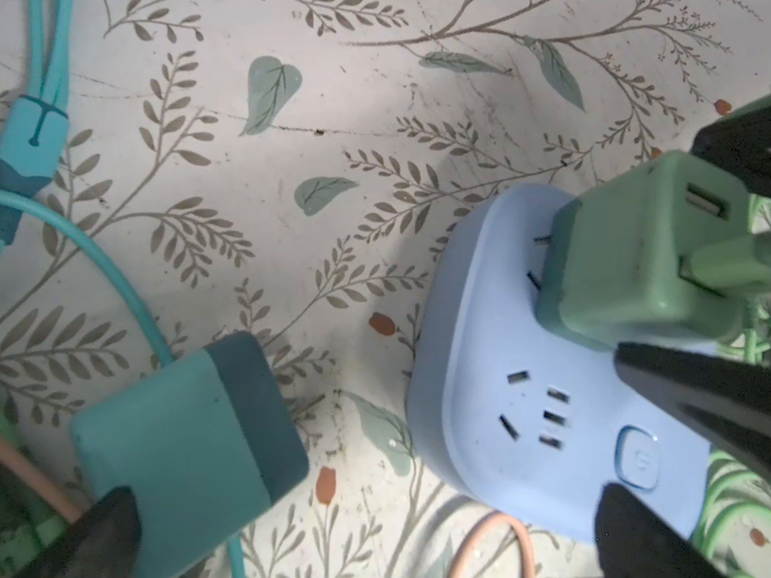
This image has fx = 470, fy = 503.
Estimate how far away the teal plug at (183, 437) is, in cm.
10.4
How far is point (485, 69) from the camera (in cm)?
20.1
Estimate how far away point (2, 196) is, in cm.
12.3
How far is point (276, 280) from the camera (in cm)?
15.6
